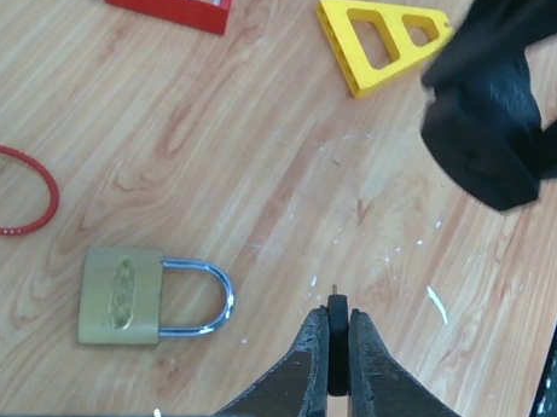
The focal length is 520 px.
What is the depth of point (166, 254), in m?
0.379
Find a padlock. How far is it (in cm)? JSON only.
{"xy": [120, 291], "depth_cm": 34.8}
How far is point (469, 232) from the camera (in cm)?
46.6
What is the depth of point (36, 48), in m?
0.392
